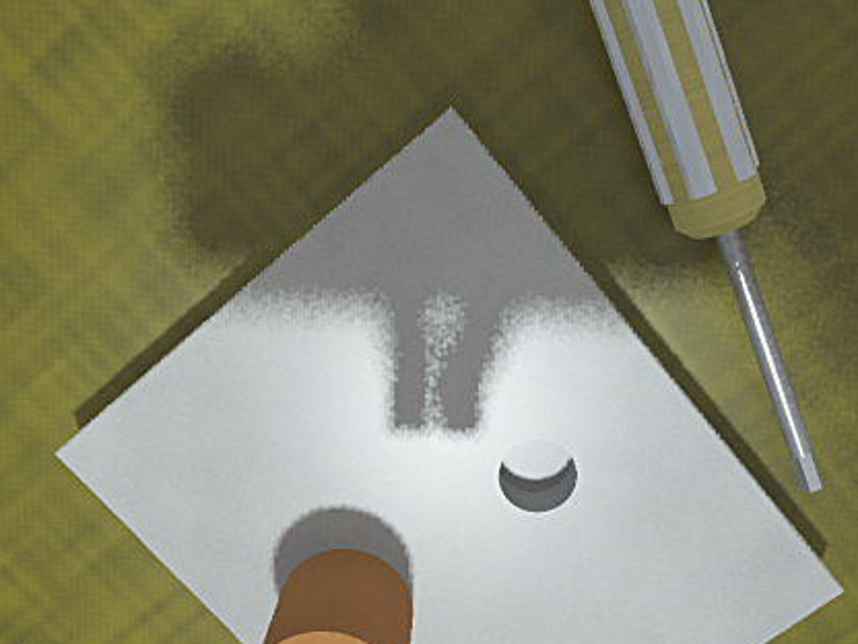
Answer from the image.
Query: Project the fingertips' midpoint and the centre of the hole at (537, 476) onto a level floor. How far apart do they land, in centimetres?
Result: 2.7
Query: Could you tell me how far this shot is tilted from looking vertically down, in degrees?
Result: 14
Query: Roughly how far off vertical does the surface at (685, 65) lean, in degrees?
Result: 83
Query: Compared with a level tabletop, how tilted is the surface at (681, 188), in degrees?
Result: 54
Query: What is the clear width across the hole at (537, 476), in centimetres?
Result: 1.9
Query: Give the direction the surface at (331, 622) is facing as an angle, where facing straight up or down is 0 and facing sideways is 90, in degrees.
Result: 89
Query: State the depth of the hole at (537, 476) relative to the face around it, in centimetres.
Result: 1.2
